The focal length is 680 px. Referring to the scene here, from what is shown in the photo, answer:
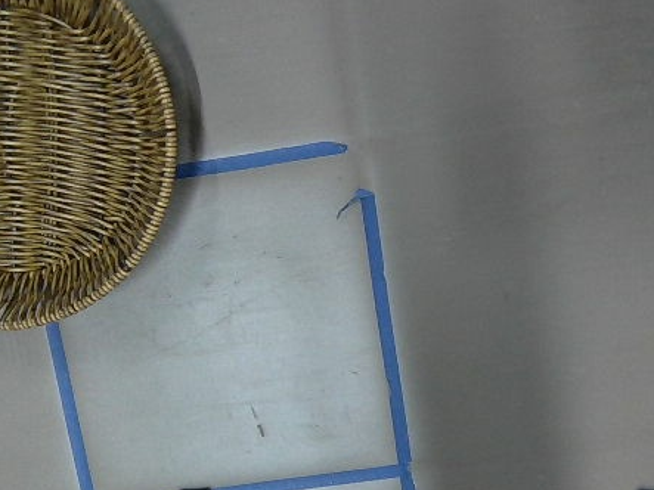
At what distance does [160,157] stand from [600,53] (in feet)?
0.968

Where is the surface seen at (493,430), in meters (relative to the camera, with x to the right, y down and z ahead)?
(0.119, 0.132, 0.479)

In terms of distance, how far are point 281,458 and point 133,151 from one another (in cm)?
23.9

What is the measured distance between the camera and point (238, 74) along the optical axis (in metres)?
0.469

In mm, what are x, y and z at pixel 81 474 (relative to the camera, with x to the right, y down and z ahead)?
(-180, 169, 500)

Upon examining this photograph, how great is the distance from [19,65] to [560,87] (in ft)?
1.184

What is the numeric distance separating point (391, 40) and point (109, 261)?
0.238m

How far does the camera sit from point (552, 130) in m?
0.459

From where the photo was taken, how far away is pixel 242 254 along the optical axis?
47.9cm

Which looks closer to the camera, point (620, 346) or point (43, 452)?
point (620, 346)

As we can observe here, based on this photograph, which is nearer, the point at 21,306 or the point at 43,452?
the point at 21,306

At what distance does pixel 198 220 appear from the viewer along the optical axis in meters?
0.479

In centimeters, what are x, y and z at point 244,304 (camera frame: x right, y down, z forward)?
(-5.8, 4.2, 48.2)

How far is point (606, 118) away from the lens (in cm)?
45.6

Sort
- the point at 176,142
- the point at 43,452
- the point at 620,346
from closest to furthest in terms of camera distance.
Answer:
the point at 176,142
the point at 620,346
the point at 43,452

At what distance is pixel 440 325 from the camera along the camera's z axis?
0.475 meters

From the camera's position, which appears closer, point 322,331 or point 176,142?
point 176,142

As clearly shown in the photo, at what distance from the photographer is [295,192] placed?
1.554ft

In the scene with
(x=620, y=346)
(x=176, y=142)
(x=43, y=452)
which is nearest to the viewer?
(x=176, y=142)

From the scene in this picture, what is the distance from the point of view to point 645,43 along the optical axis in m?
0.450

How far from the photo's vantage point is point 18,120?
0.477m

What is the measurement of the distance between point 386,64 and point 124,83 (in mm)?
174

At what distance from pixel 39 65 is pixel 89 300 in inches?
6.39
